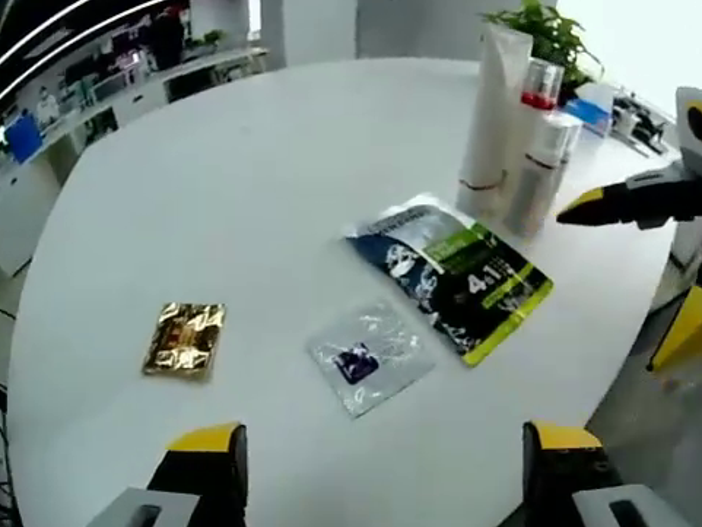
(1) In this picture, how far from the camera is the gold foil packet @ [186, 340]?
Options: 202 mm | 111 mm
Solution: 202 mm
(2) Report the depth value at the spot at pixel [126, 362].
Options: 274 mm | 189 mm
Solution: 189 mm
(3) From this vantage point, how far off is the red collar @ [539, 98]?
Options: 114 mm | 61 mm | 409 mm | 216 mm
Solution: 216 mm
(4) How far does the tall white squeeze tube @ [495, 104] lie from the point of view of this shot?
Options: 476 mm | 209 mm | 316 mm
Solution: 209 mm
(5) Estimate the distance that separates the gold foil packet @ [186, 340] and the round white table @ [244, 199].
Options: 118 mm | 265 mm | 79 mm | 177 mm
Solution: 177 mm
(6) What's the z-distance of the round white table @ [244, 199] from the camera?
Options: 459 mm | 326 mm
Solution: 326 mm
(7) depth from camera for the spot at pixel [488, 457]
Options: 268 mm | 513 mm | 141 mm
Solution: 141 mm
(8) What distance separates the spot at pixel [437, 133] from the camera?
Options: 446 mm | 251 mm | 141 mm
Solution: 446 mm
